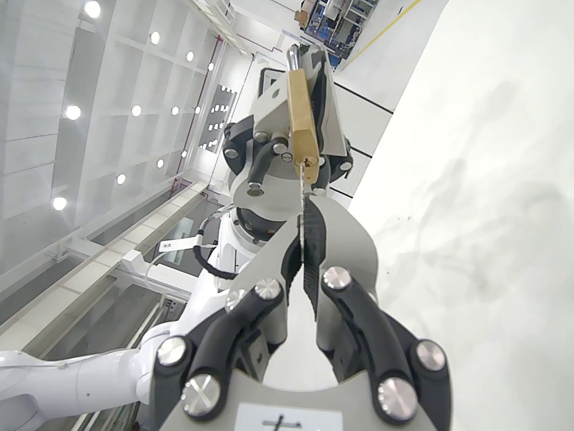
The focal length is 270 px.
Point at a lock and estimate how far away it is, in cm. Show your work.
Location: (303, 117)
Edges: (291, 68), (310, 184)
Apparent size = sqrt((310 - 291)^2 + (184 - 68)^2) = 118 px
Actual size ≈ 5.3 cm
Distance from the camera = focal length * actual size / apparent size = 270 * 5.3 / 118 = 12.1 cm
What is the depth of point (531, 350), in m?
0.148
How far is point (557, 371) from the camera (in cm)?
13.0
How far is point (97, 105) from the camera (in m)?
3.930
